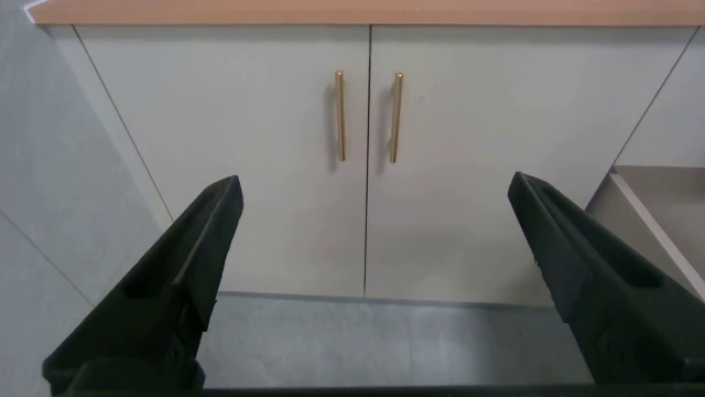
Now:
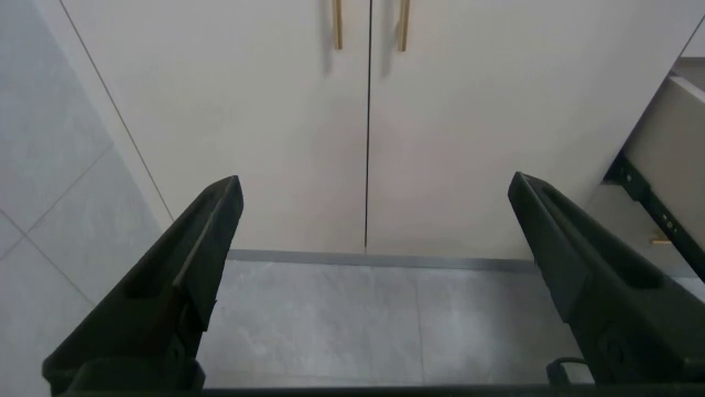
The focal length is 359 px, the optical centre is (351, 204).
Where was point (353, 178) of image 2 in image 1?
[353, 242]
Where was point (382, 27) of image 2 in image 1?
[377, 141]
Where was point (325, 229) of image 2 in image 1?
[329, 278]
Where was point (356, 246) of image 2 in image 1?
[354, 289]
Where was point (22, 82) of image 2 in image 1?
[91, 188]
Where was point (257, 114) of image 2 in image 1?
[274, 197]
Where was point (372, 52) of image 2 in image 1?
[369, 157]
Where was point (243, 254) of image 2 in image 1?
[254, 295]
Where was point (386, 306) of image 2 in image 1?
[382, 340]
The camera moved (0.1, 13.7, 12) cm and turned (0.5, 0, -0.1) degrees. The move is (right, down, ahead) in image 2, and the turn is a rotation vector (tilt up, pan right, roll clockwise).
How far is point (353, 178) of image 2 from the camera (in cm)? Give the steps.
Same point in image 1: (353, 242)
Lens distortion: small
With the camera's turn undone = (353, 242) rotated by (-0.5, 0, 0.1) degrees = (353, 245)
Disparity in y = 245 − 178 = 67 px
Pixels from centre = 245 − 204 = 41 px
Depth = (focal length × move down − pixels from centre × move ahead) / disparity = (359 × 13.7 − 41 × 12) / 67 = (4918.3 − 492) / 67 = 4426.3 / 67 = 66.1 cm
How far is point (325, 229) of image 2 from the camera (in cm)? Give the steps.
Same point in image 1: (329, 278)
Lens distortion: small
With the camera's turn undone = (329, 278) rotated by (-0.5, 0, 0.1) degrees = (329, 281)
Disparity in y = 281 − 229 = 52 px
Pixels from centre = 281 − 204 = 77 px
Depth = (focal length × move down − pixels from centre × move ahead) / disparity = (359 × 13.7 − 77 × 12) / 52 = (4918.3 − 924) / 52 = 3994.3 / 52 = 76.8 cm
